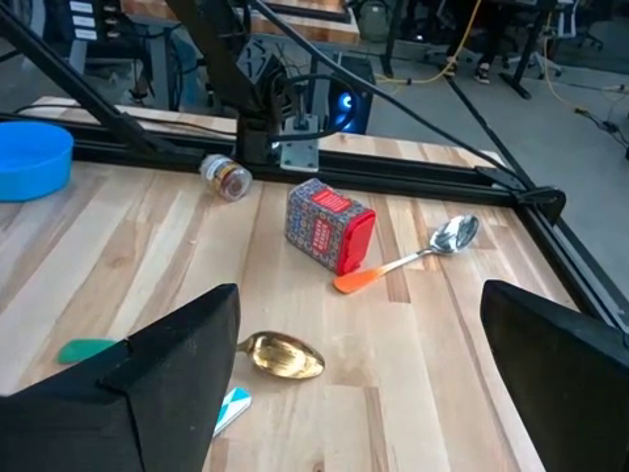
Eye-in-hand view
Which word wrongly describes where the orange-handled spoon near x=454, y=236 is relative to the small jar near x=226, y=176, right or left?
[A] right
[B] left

B

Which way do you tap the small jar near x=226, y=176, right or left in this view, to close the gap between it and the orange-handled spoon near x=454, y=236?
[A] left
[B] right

B

